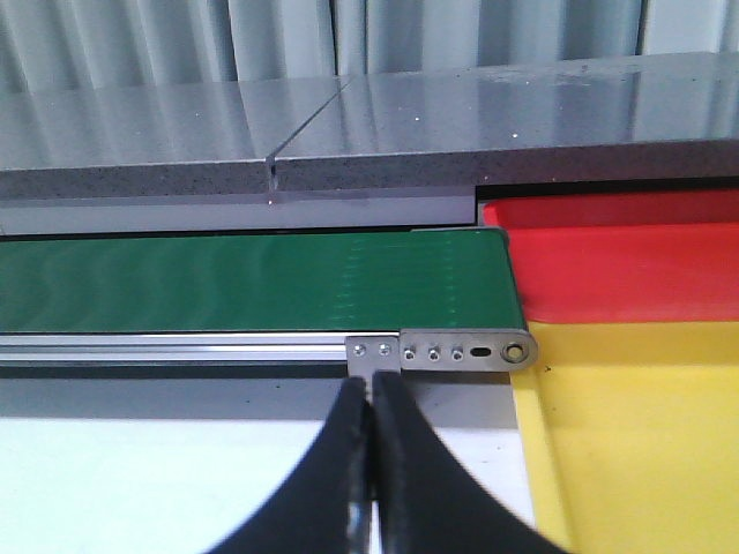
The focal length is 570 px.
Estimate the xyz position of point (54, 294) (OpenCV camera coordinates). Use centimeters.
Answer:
(-23.2, 2.3, 42.9)

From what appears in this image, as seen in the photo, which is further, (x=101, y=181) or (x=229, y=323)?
(x=101, y=181)

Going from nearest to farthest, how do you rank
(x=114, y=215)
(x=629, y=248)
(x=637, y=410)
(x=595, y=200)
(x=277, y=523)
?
(x=277, y=523)
(x=637, y=410)
(x=629, y=248)
(x=595, y=200)
(x=114, y=215)

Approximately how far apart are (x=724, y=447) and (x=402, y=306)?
20.2 cm

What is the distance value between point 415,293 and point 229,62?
3.323ft

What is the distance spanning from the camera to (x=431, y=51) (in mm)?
1171

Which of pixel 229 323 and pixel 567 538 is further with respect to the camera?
pixel 229 323

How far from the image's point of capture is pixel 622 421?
353 mm

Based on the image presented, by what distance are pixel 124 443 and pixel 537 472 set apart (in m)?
0.263

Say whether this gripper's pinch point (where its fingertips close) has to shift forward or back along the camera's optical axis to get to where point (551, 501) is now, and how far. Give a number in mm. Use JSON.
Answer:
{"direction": "forward", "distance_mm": 164}

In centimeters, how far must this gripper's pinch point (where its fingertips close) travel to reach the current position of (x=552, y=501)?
20.4

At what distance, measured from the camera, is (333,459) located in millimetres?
81

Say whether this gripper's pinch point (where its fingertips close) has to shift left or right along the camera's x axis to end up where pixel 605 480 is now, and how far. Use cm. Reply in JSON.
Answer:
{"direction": "right", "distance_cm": 12.9}

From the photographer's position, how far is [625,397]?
37.3 centimetres

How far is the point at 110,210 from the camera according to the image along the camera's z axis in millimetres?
688

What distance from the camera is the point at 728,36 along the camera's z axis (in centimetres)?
108.7

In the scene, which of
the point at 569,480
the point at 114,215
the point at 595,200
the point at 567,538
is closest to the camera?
the point at 567,538

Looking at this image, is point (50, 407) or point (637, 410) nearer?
point (637, 410)

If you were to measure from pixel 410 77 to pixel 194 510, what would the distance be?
915mm

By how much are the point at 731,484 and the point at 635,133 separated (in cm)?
39.3

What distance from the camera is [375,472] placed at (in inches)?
3.58

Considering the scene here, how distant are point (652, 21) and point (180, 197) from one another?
0.960 m

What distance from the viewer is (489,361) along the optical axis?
0.339 m

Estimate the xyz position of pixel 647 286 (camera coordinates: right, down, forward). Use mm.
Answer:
(244, 20, 498)

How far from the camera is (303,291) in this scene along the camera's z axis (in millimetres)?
400

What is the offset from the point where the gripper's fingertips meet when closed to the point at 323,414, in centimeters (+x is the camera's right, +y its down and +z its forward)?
(-3.2, 7.1, 27.2)

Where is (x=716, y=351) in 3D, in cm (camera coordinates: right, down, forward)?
(23.9, 6.0, 39.1)
